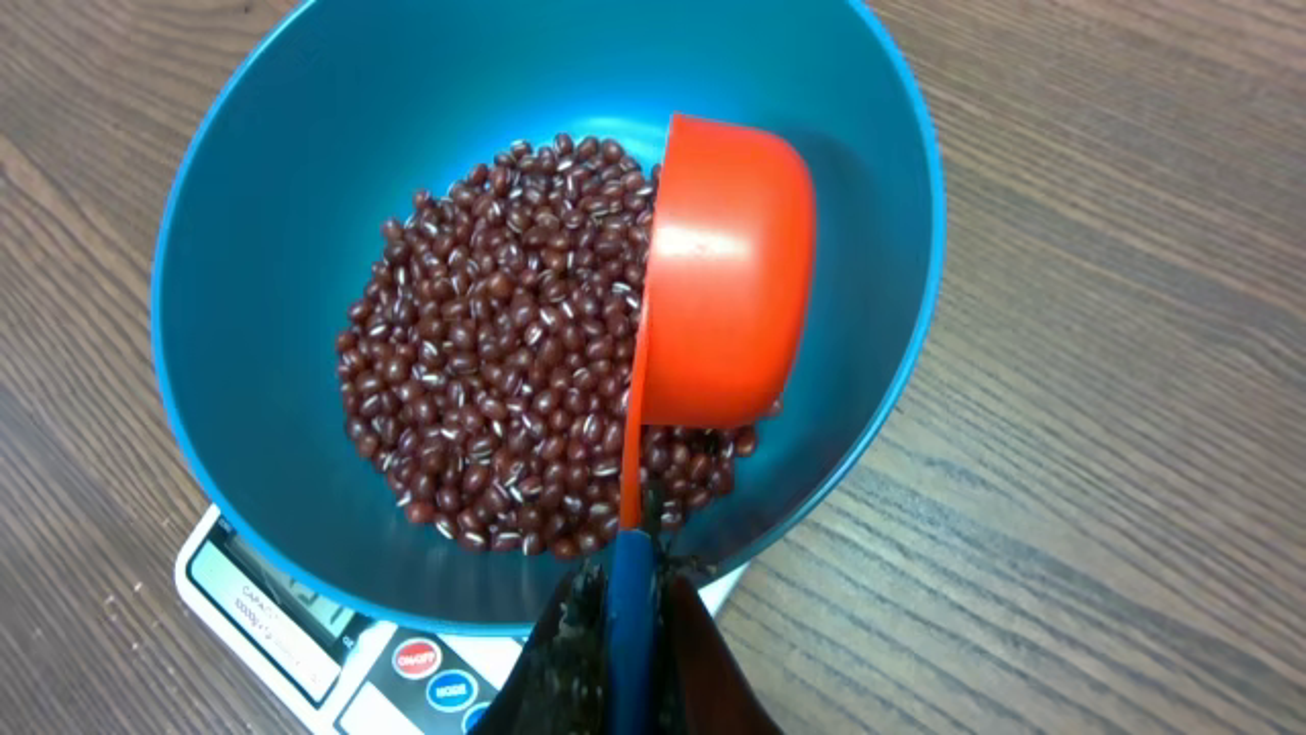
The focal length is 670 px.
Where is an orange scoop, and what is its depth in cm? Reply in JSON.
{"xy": [727, 276], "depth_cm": 11.1}
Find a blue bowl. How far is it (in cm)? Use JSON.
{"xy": [388, 88], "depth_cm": 18.3}
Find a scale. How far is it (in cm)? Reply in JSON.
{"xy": [370, 676], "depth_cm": 19.6}
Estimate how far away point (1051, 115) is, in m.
0.24
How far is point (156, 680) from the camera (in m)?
0.22
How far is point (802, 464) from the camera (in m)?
0.14
